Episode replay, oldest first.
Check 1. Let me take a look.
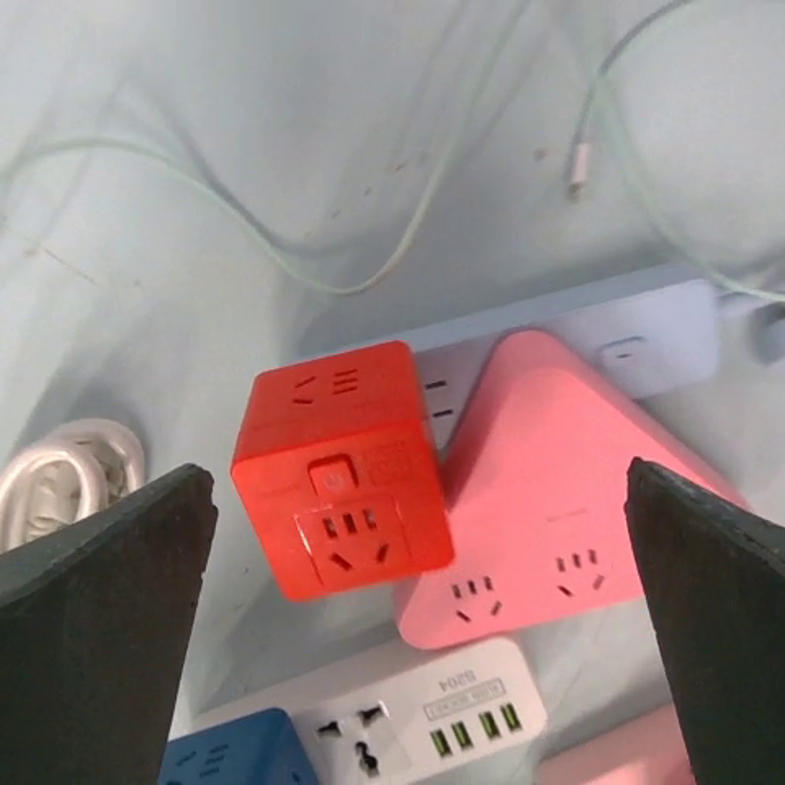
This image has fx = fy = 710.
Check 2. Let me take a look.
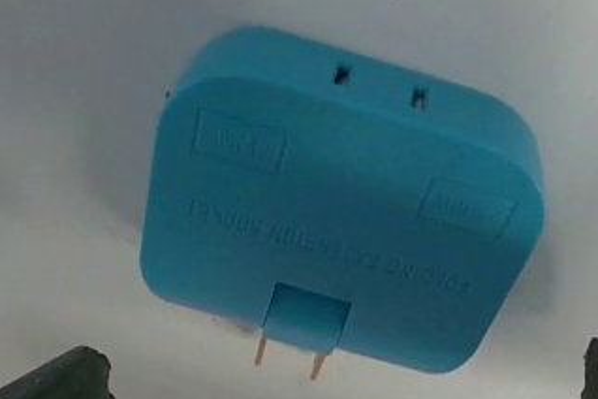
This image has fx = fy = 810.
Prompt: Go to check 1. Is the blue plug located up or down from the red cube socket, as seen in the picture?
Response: down

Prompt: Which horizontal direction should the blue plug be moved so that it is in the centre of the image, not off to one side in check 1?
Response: right

